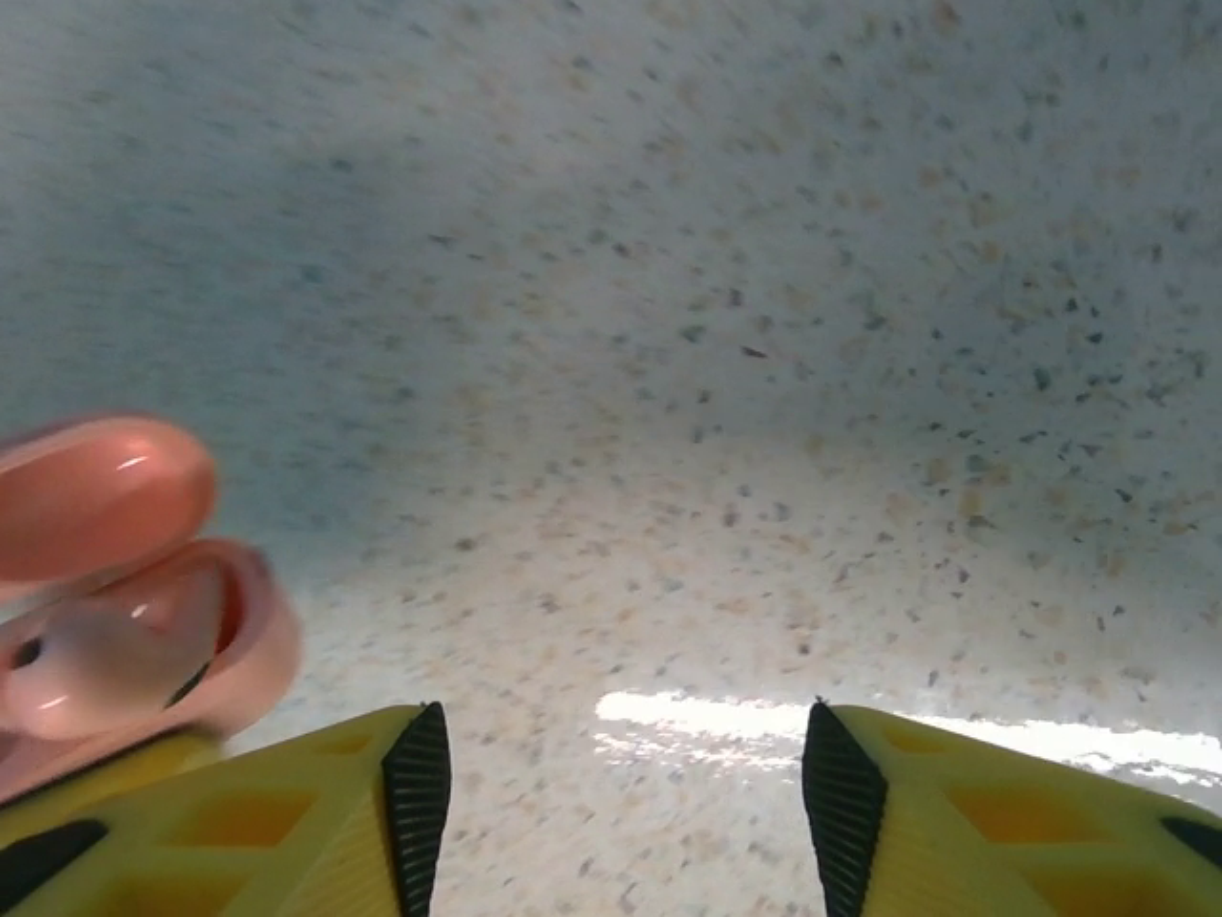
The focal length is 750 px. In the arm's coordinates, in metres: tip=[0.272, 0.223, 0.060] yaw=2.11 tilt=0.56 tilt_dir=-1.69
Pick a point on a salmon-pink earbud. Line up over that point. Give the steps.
Salmon-pink earbud: at (121, 658)
Spot straight below the gripper: (749, 616)
Error right in the image: about -0.053 m
Error up in the image: about 0.013 m (measured parallel to the ground, though from here the point appears below the landing spot)
Image right, in the arm's axes = (cos(yaw), sin(yaw)) = (cos(2.11), sin(2.11)) = (-0.513, 0.858)
Image up, in the arm's axes = (-sin(yaw), cos(yaw)) = (-0.858, -0.513)
Move = error right * image right + error up * image up = -0.053 * (-0.513, 0.858) + 0.013 * (-0.858, -0.513) = (0.016, -0.052) m
Target = tip + move = (0.272, 0.223) + (0.016, -0.052) = (0.288, 0.171) m
Distance to move = sqrt(0.016^2 + (-0.052)^2) = 0.054 m
Lined up to begin with (within 0.02 m)? 0.054 >= 0.02, so no
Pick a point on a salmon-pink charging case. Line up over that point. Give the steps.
Salmon-pink charging case: at (159, 631)
Spot straight below the gripper: (749, 616)
Error right in the image: about -0.057 m
Error up in the image: about 0.013 m
Image right, in the arm's axes = (cos(yaw), sin(yaw)) = (cos(2.11), sin(2.11)) = (-0.513, 0.858)
Image up, in the arm's axes = (-sin(yaw), cos(yaw)) = (-0.858, -0.513)
Move = error right * image right + error up * image up = -0.057 * (-0.513, 0.858) + 0.013 * (-0.858, -0.513) = (0.018, -0.056) m
Target = tip + move = (0.272, 0.223) + (0.018, -0.056) = (0.290, 0.167) m
Distance to move = sqrt(0.018^2 + (-0.056)^2) = 0.059 m
Lined up to begin with (within 0.02 m)? 0.059 >= 0.02, so no
